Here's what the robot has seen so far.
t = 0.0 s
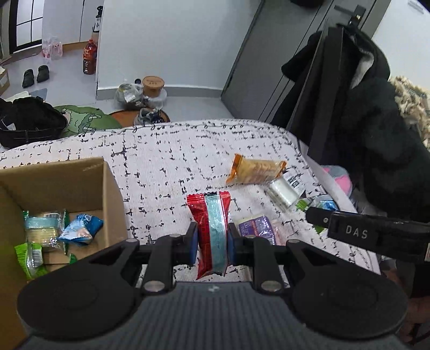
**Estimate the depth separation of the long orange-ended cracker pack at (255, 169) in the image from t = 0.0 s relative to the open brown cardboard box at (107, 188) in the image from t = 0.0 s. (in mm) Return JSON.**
{"value_mm": 140}

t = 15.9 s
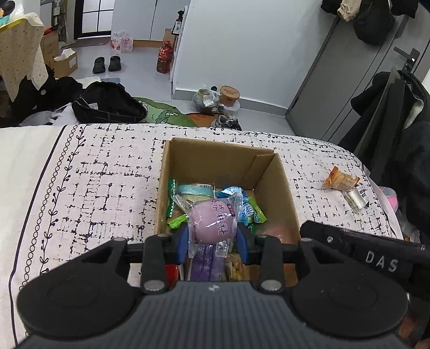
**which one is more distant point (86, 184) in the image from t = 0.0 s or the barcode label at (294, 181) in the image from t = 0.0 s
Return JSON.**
{"value": "barcode label at (294, 181) in the image from t = 0.0 s"}

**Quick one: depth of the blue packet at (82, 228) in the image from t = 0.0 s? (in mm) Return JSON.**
{"value_mm": 185}

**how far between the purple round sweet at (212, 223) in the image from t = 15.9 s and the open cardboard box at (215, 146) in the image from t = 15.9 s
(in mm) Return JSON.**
{"value_mm": 144}

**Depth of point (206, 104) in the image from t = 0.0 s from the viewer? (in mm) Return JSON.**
{"value_mm": 1377}

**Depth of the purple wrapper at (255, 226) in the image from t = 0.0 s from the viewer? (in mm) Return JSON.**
{"value_mm": 261}

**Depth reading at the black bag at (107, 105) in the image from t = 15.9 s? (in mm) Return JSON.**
{"value_mm": 810}

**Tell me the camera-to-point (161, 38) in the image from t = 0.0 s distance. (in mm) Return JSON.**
{"value_mm": 953}

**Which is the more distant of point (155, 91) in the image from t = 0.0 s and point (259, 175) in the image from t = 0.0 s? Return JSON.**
{"value": "point (155, 91) in the image from t = 0.0 s"}

